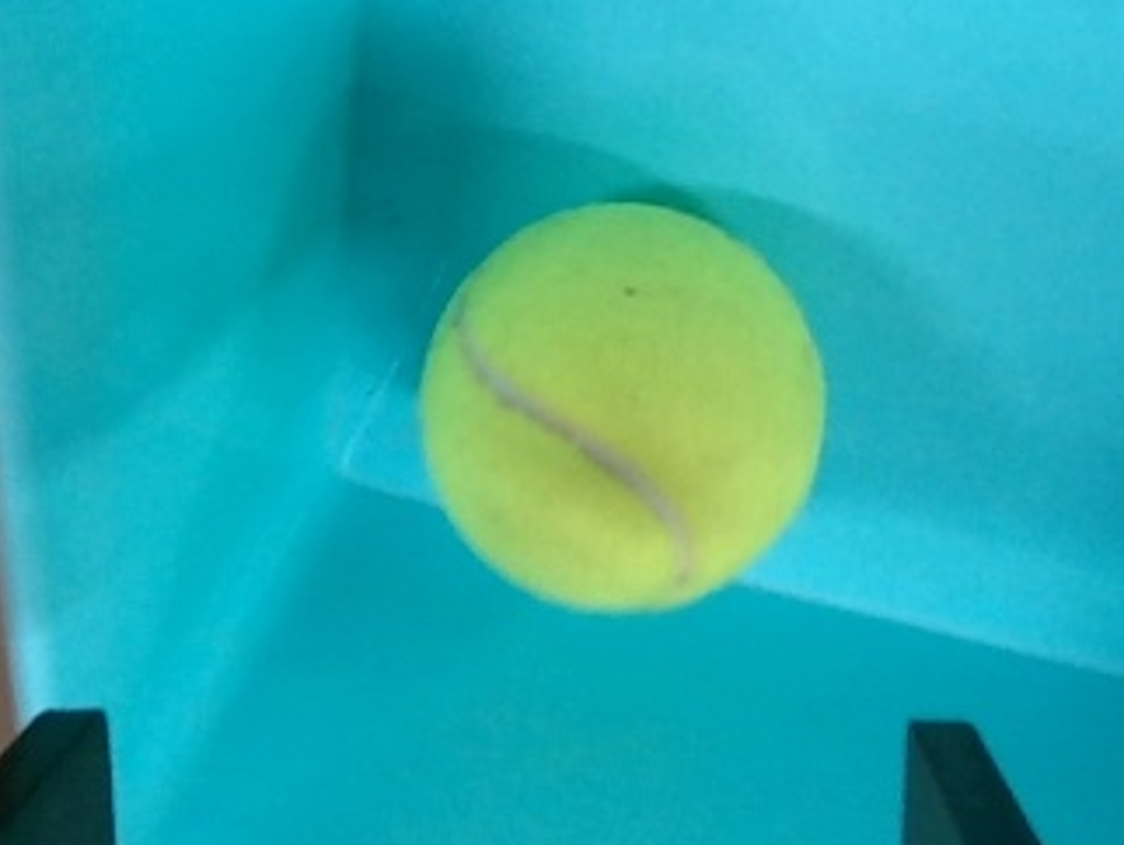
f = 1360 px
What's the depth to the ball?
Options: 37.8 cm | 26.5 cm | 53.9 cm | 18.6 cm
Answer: 18.6 cm
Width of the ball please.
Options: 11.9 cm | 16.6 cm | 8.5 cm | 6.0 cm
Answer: 6.0 cm
